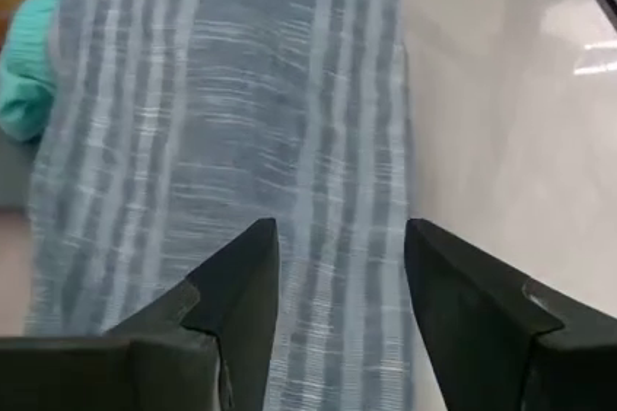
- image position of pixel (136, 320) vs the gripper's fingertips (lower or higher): lower
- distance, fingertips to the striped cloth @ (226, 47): 6 in
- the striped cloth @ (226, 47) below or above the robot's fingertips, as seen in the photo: above
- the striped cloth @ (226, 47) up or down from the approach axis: up
